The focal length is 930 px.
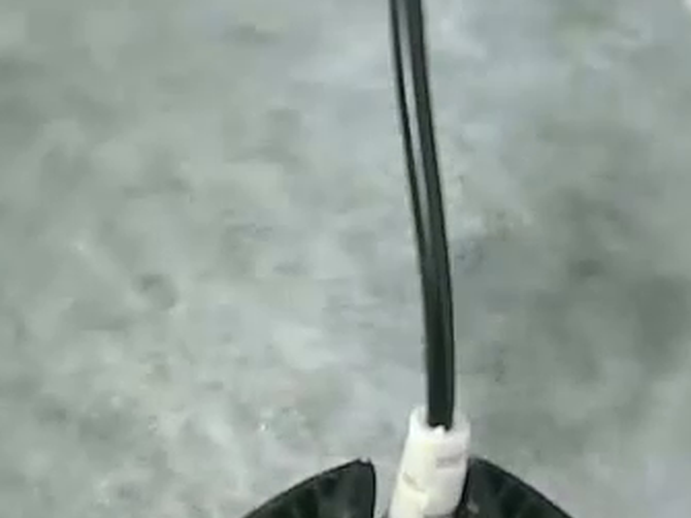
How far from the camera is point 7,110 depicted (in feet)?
0.474

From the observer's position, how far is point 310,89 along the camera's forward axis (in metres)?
0.136

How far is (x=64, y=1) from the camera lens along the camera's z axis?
0.140m

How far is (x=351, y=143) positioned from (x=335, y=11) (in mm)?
18

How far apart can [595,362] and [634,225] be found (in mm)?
21

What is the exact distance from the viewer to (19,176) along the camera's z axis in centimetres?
14.6

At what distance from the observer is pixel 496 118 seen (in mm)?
132

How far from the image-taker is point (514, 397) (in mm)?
139

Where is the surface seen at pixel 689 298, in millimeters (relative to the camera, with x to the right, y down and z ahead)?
(51, 6, 132)

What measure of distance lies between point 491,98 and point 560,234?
22 mm

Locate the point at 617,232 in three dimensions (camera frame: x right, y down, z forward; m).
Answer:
(0.039, -0.004, 0.132)

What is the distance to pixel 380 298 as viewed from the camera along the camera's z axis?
0.140 metres

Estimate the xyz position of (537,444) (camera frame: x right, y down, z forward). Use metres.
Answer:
(0.030, 0.029, 0.140)

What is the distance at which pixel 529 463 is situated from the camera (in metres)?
0.141

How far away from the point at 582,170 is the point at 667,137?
13 mm

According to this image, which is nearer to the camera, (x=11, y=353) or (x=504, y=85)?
(x=504, y=85)

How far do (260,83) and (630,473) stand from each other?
81 millimetres

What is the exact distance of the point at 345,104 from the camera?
13.6 centimetres

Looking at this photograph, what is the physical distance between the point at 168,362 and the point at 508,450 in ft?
0.178

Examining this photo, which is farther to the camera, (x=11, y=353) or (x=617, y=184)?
(x=11, y=353)
